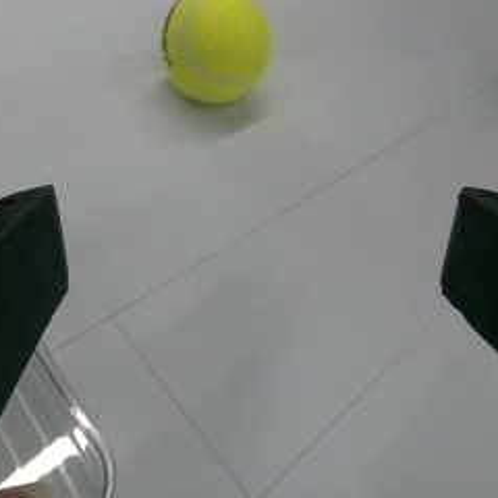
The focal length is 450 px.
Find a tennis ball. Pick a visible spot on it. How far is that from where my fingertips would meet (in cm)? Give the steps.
Where the fingertips would meet: pixel (246, 229), depth ≈ 10.8 cm
Tennis ball: pixel (214, 32), depth ≈ 24.4 cm
Ahead = object depth - fingertip depth = 24.4 - 10.8 = 13.6 cm
Right of the fingertips ≈ -1.1 cm
Down from the fingertips ≈ -11.3 cm
Total distance = sqrt(ahead^2 + right^2 + down^2) = sqrt(13.6^2 + (-1.1)^2 + (-11.3)^2) = 17.7 cm
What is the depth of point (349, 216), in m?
0.253
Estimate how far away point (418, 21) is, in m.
0.416
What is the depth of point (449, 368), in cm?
20.6
